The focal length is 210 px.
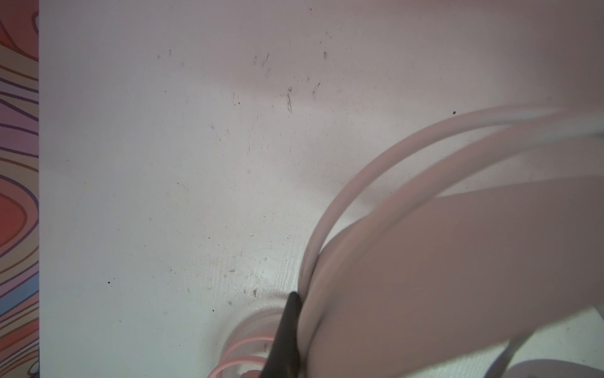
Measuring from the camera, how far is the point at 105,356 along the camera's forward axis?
0.288 metres

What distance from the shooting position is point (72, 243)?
27.4cm

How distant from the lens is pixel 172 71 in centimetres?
22.7

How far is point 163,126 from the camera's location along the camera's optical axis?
23.6cm

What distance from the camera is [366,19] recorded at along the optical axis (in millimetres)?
193

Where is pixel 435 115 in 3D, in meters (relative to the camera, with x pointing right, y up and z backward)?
(0.121, 0.060, -0.194)

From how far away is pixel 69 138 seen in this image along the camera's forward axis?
256 mm

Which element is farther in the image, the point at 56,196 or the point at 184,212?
the point at 56,196

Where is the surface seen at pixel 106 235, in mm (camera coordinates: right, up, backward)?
(-247, -59, -265)

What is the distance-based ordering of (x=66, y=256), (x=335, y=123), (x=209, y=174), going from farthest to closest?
(x=66, y=256)
(x=209, y=174)
(x=335, y=123)

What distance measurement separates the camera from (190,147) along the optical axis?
0.766ft

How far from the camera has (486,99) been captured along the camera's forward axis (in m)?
0.186

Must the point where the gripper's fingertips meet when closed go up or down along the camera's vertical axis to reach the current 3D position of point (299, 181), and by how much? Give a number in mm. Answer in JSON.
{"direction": "up", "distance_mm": 55}

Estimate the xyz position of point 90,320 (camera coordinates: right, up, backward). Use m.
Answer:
(-0.288, -0.170, -0.285)

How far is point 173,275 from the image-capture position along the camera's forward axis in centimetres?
25.6

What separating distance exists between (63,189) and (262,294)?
281 millimetres

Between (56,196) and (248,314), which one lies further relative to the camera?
(56,196)

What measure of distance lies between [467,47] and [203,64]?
0.251m

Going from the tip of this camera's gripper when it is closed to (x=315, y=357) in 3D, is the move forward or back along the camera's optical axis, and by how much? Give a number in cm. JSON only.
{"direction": "back", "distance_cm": 3.0}

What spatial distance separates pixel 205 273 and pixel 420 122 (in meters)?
0.276

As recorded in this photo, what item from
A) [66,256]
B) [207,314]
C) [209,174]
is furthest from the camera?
[66,256]

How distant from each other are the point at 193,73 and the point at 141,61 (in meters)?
0.064

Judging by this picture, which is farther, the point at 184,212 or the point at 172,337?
the point at 172,337

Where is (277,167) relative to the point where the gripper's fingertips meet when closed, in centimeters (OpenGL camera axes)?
(-2.6, 6.8, -12.7)

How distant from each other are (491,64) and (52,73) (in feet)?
1.525

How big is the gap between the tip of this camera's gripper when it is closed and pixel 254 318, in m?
0.187

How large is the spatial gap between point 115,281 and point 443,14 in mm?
451
